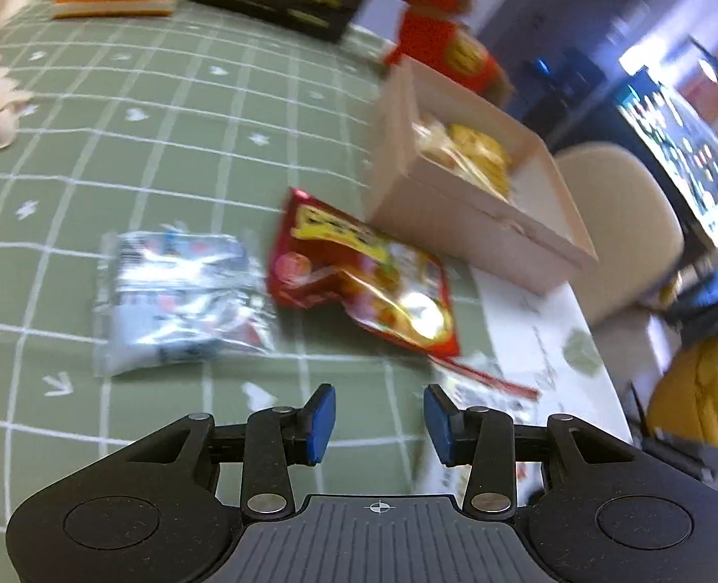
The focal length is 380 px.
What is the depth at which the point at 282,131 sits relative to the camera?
281mm

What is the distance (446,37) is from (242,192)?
35.0 cm

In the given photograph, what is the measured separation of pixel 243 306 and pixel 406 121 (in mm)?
184

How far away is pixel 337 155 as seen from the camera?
295 millimetres

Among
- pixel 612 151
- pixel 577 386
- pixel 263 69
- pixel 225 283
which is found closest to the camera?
pixel 225 283

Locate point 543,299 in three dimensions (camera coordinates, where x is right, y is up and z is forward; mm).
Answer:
(173, -7, 329)

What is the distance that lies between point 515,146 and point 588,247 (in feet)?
0.559

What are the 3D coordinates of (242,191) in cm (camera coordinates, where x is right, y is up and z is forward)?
(-7.5, 6.4, 23.0)

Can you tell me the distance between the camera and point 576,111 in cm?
178.4

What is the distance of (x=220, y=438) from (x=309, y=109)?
0.306 metres

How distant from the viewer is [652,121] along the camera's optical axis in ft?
4.675

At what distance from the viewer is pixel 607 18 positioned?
57.93 inches

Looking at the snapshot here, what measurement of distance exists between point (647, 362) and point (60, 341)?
2.937m

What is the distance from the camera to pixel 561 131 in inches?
74.55

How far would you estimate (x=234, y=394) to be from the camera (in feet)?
0.540

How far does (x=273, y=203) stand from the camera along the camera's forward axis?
0.776 feet

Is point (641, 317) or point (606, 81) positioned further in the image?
point (641, 317)

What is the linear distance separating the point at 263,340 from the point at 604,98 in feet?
7.668

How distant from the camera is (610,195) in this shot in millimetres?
700

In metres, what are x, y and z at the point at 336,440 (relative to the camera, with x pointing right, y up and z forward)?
(-0.011, -0.072, 0.175)

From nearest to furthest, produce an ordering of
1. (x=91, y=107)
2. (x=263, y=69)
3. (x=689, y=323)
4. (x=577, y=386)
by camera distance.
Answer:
1. (x=91, y=107)
2. (x=577, y=386)
3. (x=263, y=69)
4. (x=689, y=323)

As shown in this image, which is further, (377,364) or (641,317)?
(641,317)

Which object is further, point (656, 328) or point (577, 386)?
point (656, 328)
